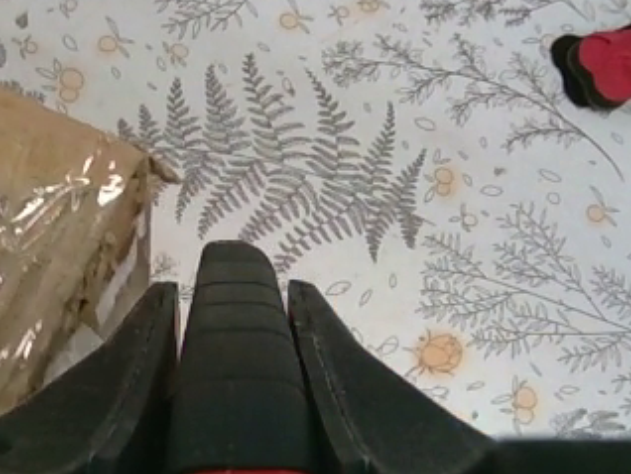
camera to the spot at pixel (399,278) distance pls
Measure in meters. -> roughly 0.368 m
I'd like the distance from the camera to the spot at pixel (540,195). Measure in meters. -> roughly 0.389 m
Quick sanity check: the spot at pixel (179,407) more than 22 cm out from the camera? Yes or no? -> no
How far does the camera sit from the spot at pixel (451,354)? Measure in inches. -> roughly 14.4 in
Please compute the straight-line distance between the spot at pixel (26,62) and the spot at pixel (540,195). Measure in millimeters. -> roughly 253 mm
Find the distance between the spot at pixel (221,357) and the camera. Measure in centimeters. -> roughly 10.6 cm
